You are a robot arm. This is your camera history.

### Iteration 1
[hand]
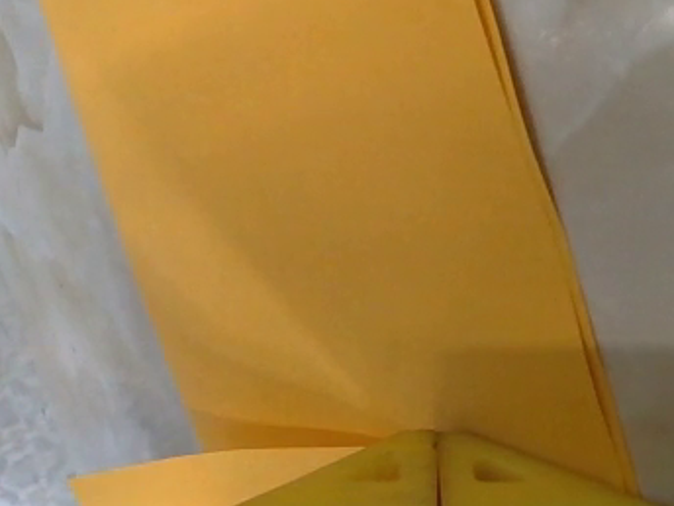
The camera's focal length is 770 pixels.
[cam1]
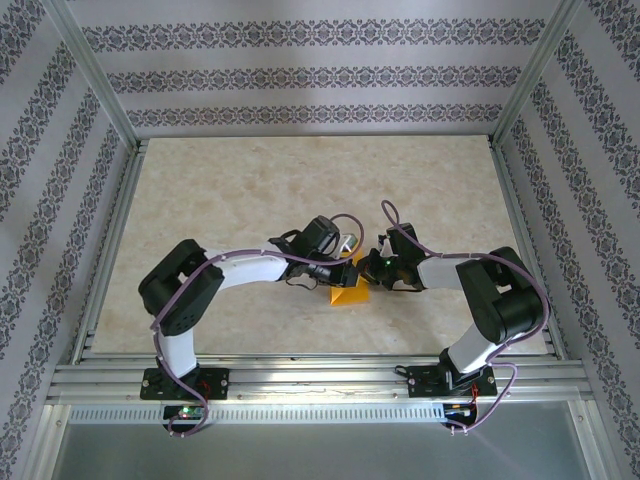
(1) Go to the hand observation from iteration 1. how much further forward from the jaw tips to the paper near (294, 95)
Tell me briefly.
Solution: Around 2.0 centimeters to go.
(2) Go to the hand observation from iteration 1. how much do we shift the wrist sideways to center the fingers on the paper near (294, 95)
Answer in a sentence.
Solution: I'd say 1.7 centimeters left.

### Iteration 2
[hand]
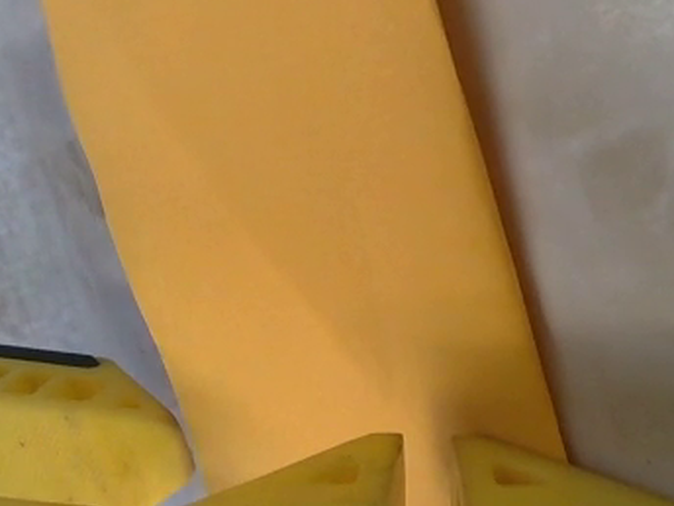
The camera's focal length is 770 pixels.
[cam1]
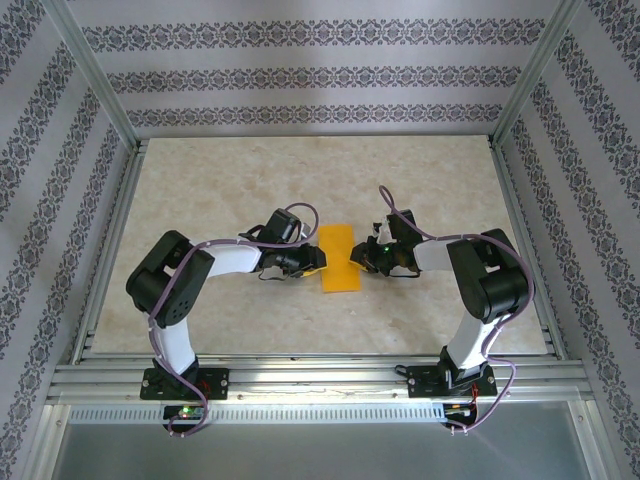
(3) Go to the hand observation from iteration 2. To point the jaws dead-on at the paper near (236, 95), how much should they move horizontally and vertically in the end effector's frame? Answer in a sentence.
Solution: I'd say 2.8 centimeters left and 3.6 centimeters up.

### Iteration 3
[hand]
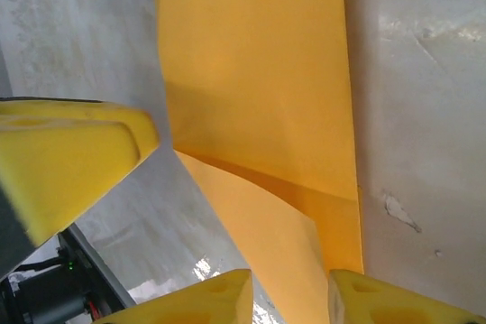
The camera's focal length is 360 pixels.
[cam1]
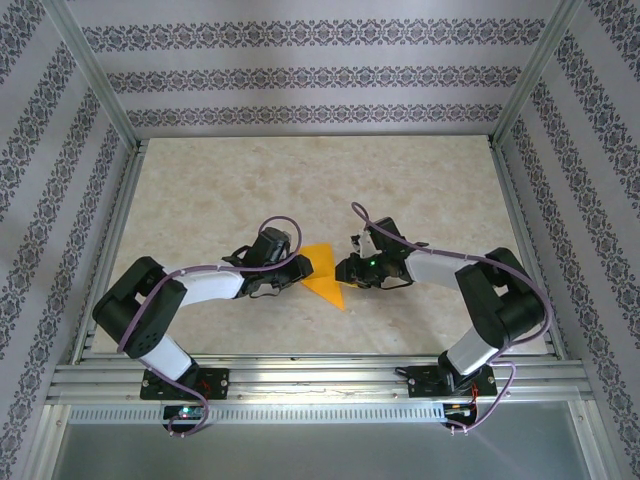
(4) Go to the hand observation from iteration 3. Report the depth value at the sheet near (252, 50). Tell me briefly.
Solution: Looks like 11.6 centimeters.
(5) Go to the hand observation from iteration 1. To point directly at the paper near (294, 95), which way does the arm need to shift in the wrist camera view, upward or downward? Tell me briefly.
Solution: In the picture, up.
